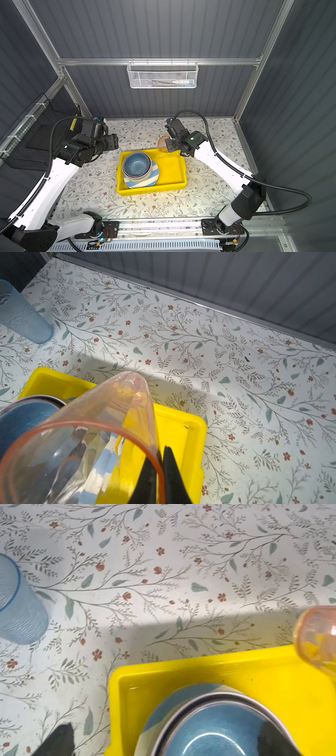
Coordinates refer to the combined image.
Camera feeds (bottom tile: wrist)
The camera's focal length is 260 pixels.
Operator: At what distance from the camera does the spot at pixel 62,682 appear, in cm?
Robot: 41.0 centimetres
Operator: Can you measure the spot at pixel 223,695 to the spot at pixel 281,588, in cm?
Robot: 30.0 centimetres
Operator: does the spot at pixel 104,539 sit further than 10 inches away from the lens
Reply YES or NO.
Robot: YES
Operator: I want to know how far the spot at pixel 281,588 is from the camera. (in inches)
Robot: 19.4 inches
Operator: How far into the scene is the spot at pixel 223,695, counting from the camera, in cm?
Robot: 27.7 centimetres
